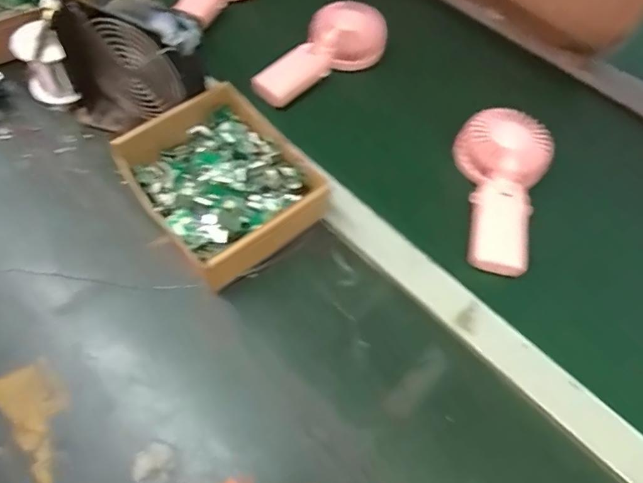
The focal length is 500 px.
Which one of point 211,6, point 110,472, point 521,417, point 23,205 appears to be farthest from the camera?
point 211,6

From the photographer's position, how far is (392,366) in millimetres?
431

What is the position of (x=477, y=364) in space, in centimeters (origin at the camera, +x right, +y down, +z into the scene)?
(12.7, 9.9, 42.3)

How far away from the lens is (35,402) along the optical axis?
0.378m

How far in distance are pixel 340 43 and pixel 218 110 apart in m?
0.170

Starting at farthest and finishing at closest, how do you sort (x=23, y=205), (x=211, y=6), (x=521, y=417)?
(x=211, y=6) → (x=23, y=205) → (x=521, y=417)

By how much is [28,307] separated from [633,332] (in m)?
0.751

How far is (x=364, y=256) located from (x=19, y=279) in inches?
12.10

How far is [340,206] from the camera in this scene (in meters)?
0.446

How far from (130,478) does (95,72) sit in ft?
1.175

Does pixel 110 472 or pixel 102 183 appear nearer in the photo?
pixel 110 472

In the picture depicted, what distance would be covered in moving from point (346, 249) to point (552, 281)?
0.442m

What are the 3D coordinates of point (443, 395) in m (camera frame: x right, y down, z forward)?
(0.098, 0.124, 0.420)

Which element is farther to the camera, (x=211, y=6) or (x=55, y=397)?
(x=211, y=6)

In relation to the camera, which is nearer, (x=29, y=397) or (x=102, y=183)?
(x=29, y=397)

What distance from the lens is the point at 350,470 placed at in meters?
0.399

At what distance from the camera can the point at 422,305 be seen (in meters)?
0.443

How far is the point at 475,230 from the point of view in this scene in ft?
1.601

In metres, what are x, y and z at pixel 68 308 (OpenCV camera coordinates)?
(-0.218, 0.057, 0.421)

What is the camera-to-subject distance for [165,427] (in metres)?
0.387

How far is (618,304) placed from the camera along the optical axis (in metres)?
0.732

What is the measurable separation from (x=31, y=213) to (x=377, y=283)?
33.1 centimetres

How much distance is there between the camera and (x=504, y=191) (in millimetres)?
496
